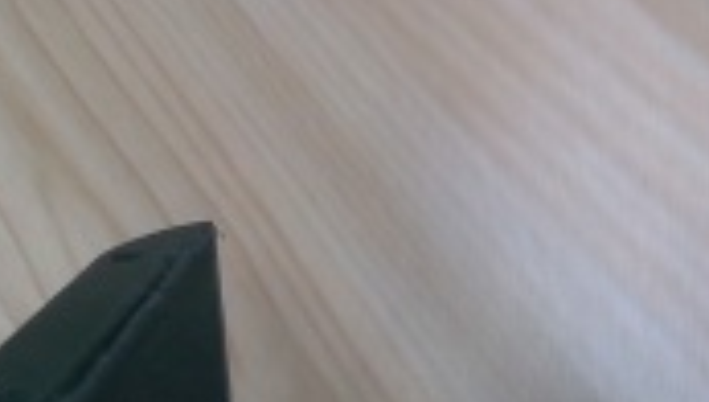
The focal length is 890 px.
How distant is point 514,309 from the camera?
129 millimetres

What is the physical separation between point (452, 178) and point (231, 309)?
3.9 cm

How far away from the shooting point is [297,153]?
0.140 metres

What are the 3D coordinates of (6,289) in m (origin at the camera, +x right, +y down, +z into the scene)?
(-0.047, 0.012, 0.130)

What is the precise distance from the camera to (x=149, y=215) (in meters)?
0.135

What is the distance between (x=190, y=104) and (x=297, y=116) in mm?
16

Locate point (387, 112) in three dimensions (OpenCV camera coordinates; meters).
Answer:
(0.006, -0.014, 0.143)

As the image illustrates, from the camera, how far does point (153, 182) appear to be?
137 mm

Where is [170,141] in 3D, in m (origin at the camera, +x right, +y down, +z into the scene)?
(-0.027, -0.009, 0.140)

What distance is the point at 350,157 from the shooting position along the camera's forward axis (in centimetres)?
14.0

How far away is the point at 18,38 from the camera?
5.82 inches

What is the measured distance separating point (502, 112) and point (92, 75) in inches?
2.54

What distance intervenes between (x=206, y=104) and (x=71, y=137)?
0.020m

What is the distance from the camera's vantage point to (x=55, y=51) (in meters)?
0.147

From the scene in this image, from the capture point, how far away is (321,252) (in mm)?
133

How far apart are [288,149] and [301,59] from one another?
1.7 cm

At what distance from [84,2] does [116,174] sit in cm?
3.2

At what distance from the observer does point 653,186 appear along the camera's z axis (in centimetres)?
13.9
